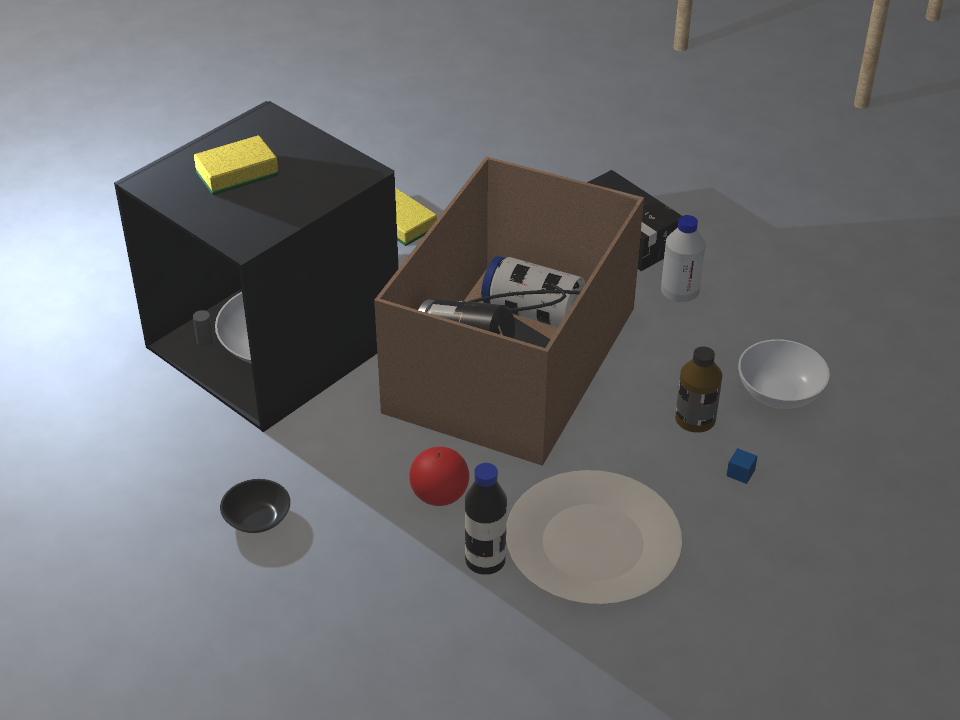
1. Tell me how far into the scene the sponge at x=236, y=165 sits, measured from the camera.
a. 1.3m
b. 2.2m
b
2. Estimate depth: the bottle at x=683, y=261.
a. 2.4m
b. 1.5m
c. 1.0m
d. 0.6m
a
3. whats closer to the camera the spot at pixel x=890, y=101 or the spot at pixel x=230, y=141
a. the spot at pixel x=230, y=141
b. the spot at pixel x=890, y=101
a
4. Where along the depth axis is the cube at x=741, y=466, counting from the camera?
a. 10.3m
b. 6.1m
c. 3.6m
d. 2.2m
d
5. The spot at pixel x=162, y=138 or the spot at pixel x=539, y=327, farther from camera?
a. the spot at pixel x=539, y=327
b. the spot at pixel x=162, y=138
b
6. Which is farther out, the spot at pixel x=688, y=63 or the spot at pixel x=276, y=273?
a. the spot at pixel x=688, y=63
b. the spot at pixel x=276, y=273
a
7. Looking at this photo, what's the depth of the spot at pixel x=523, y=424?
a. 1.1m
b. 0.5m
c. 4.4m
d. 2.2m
d
